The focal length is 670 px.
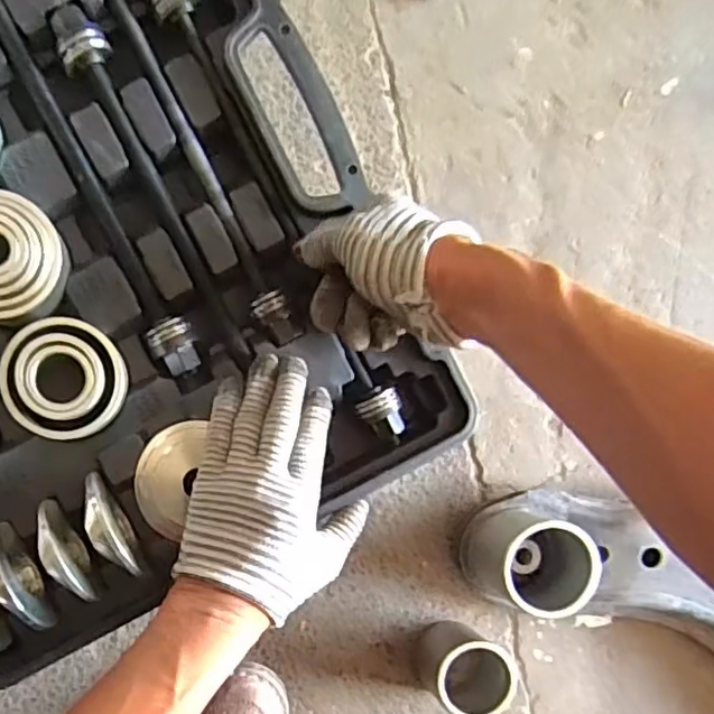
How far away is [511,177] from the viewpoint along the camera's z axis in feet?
1.859

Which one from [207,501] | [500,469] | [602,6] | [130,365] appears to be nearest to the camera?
[207,501]

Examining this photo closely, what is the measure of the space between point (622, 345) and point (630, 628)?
1.145 ft

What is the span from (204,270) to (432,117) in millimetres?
216

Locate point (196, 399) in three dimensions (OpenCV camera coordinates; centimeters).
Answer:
(-11.1, 3.0, 45.3)

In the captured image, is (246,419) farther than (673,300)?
No

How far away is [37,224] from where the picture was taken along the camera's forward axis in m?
0.411

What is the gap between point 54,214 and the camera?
447 mm

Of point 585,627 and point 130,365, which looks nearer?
point 130,365

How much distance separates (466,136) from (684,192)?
0.182 m

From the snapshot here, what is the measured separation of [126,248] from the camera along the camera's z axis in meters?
0.457

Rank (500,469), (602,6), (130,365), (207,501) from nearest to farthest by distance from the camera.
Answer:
(207,501), (130,365), (500,469), (602,6)

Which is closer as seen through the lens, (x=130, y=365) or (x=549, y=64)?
(x=130, y=365)

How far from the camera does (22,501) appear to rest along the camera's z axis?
1.386ft

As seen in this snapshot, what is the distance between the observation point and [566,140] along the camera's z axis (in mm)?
584

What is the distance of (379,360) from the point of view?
0.488m

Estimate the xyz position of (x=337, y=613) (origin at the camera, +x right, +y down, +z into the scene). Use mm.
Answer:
(-15, 199, 500)

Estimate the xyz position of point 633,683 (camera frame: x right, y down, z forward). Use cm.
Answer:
(22.4, 26.9, 55.5)

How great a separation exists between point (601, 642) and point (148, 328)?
0.430m

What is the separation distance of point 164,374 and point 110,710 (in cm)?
22.1

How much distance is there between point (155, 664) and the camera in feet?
1.164

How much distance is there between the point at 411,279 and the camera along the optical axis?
0.384m

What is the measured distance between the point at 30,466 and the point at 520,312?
0.323 metres
